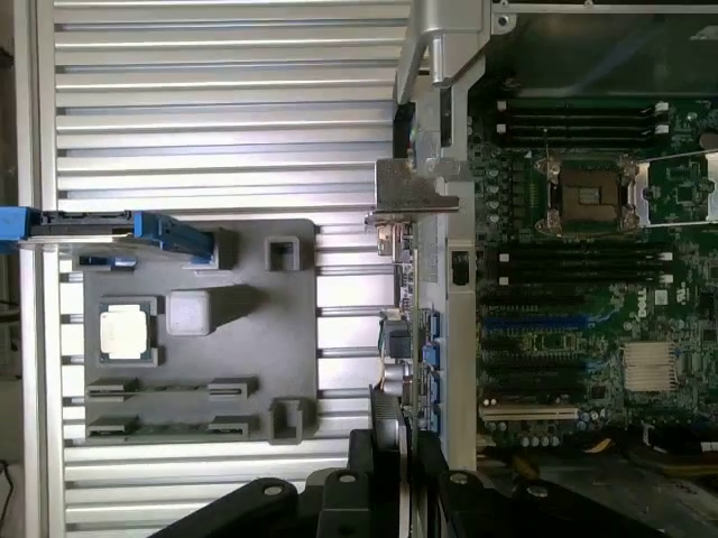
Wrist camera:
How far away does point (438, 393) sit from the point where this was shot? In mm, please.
I'd estimate 275 mm.
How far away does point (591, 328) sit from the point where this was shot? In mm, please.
I'd estimate 407 mm.
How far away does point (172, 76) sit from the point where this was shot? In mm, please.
I'd estimate 426 mm.
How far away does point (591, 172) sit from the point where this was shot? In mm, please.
I'd estimate 405 mm.
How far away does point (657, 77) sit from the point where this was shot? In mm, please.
I'd estimate 369 mm.
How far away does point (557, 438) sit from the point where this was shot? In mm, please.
I'd estimate 400 mm.
